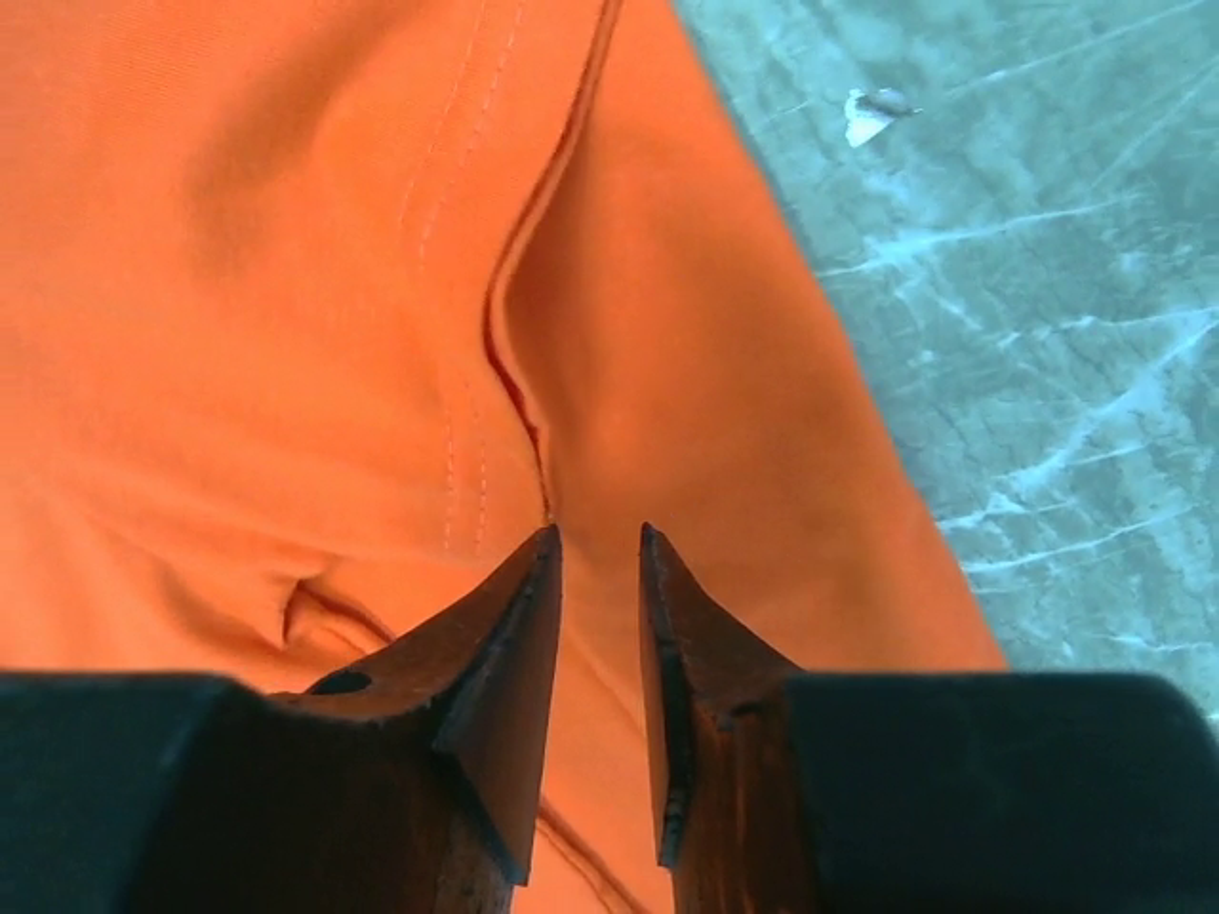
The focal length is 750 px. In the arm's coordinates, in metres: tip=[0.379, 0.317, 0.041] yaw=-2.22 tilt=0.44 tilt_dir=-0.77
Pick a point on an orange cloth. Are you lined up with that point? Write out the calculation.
Orange cloth: pixel (378, 284)
Where the gripper would land: (596, 495)
Error right in the image ≈ -0.040 m
Error up in the image ≈ 0.048 m
Image right, in the arm's axes = (cos(yaw), sin(yaw)) = (cos(-2.22), sin(-2.22)) = (-0.605, -0.797)
Image up, in the arm's axes = (-sin(yaw), cos(yaw)) = (0.797, -0.605)
Move = error right * image right + error up * image up = -0.040 * (-0.605, -0.797) + 0.048 * (0.797, -0.605) = (0.062, 0.003) m
Target = tip + move = (0.379, 0.317) + (0.062, 0.003) = (0.441, 0.320) m
Distance to move = sqrt(0.062^2 + 0.003^2) = 0.062 m
Lined up (within 0.02 m)? 0.062 >= 0.02, so no
